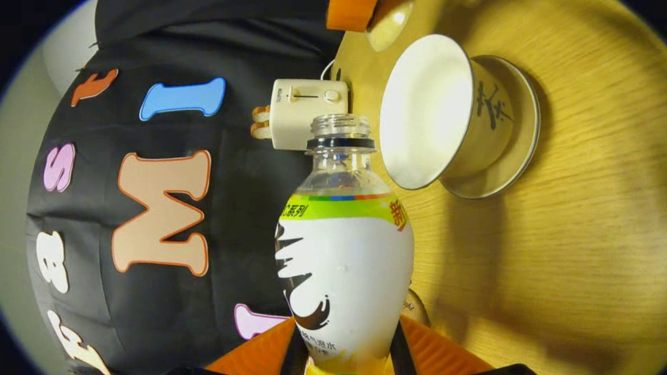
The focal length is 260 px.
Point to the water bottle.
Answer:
[344, 272]

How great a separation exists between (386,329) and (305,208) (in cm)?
6.9

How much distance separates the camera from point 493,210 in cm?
12.9

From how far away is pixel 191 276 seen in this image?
21.63 inches

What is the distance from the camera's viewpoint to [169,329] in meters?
0.488

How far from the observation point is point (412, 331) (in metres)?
0.103

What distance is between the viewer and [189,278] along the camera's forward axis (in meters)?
0.546

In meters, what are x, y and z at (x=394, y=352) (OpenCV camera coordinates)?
(0.028, 0.086, 0.092)

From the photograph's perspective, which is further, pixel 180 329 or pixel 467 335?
pixel 180 329

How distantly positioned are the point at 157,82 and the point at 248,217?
670mm

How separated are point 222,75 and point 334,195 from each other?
0.847m

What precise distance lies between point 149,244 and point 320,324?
67.6 centimetres

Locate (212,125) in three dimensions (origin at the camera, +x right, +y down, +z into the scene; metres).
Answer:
(-0.363, -0.220, 0.684)

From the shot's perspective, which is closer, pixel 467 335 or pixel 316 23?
pixel 467 335

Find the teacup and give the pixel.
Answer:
(445, 111)

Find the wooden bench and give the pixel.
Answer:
[604,240]

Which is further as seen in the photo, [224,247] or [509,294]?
[224,247]

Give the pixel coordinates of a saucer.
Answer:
[516,138]

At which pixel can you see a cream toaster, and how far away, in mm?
[307, 111], 460 mm

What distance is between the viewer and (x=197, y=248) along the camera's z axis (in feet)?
1.859

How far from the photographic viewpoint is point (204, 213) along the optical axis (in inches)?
23.73

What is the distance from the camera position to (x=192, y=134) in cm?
66.5
